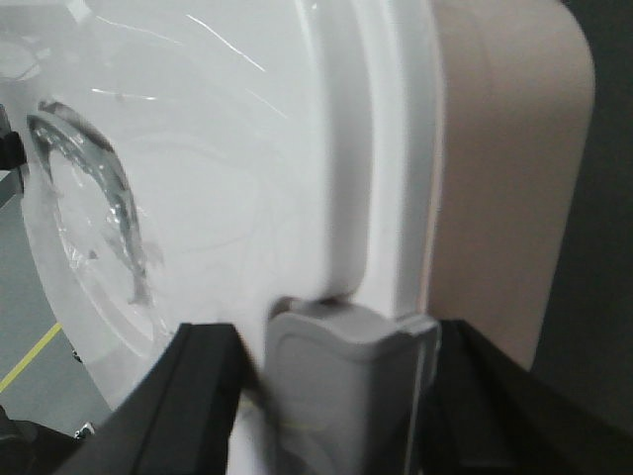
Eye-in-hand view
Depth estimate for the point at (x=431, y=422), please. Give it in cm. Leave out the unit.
8.8
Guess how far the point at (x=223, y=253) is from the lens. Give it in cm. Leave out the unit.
11.9
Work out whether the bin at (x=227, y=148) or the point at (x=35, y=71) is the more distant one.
point at (x=35, y=71)
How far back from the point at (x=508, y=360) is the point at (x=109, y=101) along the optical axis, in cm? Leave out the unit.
5.4
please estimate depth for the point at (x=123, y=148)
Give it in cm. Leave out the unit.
15.0
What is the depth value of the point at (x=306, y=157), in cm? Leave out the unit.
8.6
